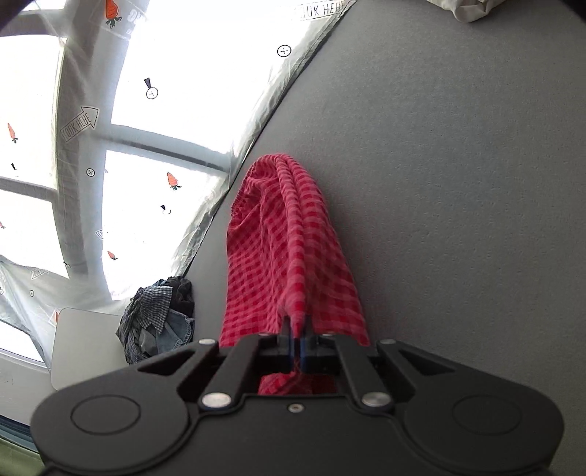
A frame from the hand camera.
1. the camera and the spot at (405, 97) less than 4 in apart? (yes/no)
No.
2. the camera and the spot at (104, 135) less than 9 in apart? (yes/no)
No.
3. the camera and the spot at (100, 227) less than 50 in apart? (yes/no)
Yes.
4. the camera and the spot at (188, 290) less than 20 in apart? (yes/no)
No.
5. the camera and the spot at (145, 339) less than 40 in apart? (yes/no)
Yes.
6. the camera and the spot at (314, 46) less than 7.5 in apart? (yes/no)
No.
